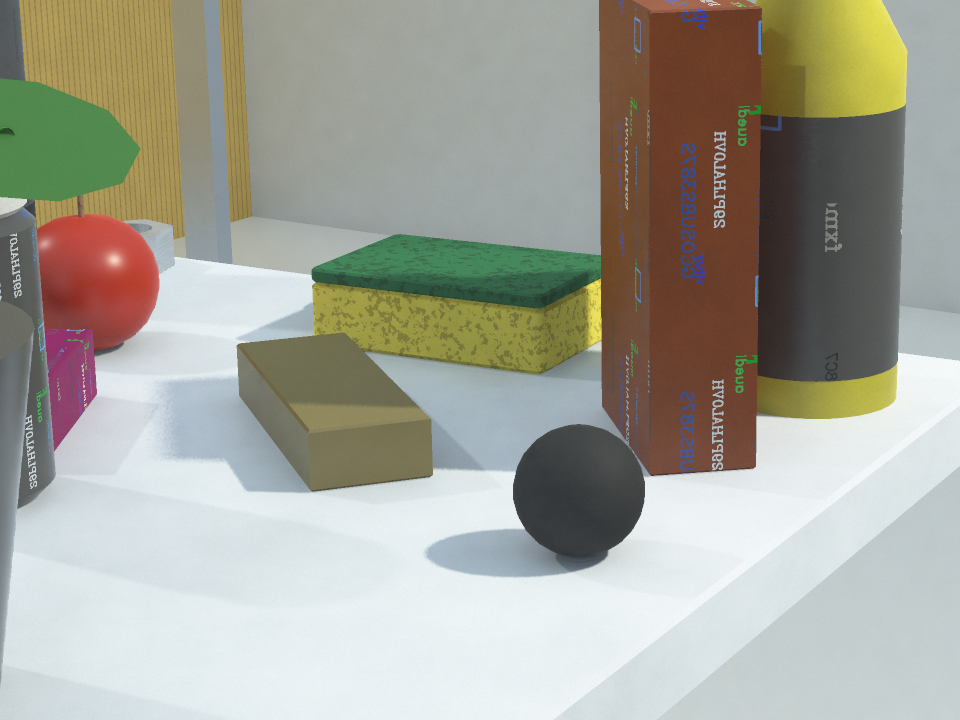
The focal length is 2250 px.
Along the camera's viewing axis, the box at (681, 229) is 0.78 m out.
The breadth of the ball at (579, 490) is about 0.04 m.
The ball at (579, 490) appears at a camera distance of 0.71 m.
